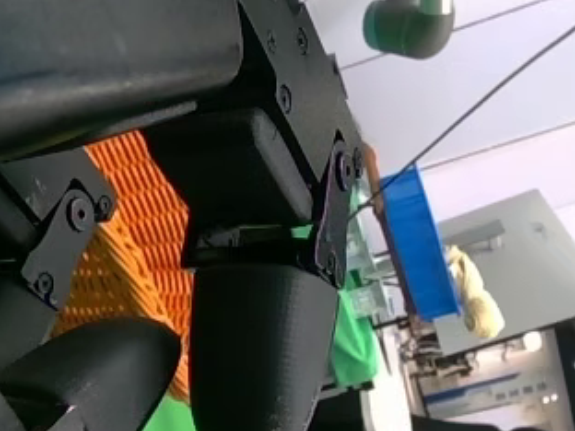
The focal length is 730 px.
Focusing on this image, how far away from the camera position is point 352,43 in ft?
6.519

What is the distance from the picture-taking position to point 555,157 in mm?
2189

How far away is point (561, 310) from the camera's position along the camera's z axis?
1429mm

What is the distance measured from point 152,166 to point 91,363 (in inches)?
17.05

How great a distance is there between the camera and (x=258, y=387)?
0.381ft

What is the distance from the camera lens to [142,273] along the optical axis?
1.261 feet

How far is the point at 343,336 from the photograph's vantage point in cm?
113.5

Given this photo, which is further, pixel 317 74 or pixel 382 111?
pixel 382 111

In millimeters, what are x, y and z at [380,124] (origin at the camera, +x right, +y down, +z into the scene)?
(267, -260, 2137)

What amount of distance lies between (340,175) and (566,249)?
1573 millimetres

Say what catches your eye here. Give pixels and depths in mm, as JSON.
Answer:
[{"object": "basket", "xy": [128, 242], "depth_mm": 377}]

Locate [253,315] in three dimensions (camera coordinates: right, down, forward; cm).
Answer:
(-0.6, 1.7, 12.0)

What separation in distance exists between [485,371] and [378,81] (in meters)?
3.507

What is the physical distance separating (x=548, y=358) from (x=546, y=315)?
3880 mm

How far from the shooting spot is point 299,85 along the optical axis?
124mm

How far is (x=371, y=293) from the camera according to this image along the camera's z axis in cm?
116.0

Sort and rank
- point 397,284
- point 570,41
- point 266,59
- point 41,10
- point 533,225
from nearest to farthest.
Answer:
point 41,10 → point 266,59 → point 397,284 → point 533,225 → point 570,41

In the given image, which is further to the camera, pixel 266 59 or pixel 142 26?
pixel 266 59
